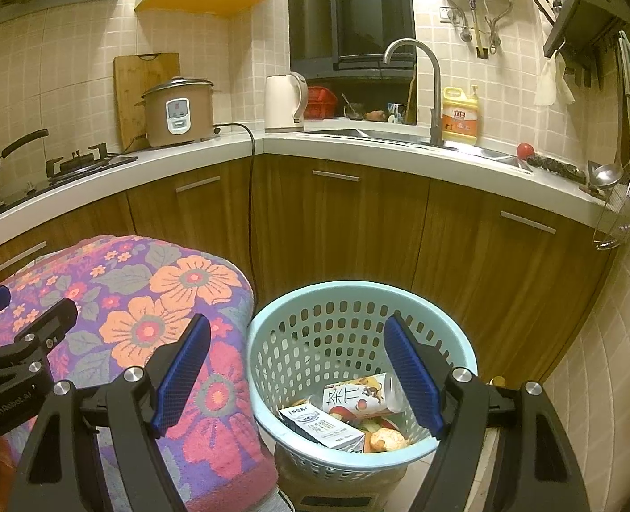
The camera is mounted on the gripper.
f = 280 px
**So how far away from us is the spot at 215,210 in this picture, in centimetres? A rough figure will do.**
75 centimetres

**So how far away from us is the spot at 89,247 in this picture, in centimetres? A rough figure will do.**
38 centimetres

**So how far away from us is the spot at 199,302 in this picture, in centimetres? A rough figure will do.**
27 centimetres

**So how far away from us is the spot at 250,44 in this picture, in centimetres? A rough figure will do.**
102 centimetres

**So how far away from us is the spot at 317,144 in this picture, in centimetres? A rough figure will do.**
69 centimetres

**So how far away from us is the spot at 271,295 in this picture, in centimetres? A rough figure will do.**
107 centimetres

